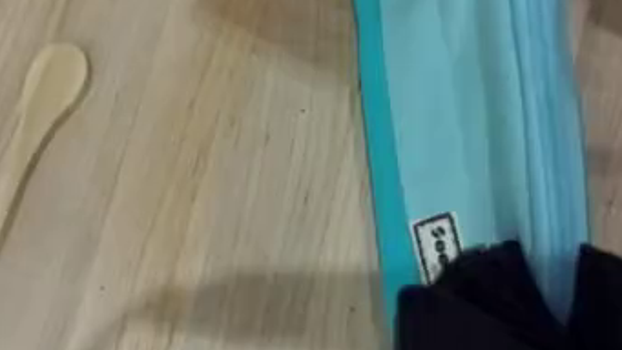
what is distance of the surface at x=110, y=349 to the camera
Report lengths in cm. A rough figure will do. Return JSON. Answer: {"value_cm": 27}
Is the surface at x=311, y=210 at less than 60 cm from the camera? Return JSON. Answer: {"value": true}
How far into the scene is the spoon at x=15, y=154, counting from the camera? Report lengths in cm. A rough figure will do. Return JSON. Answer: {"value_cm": 30}
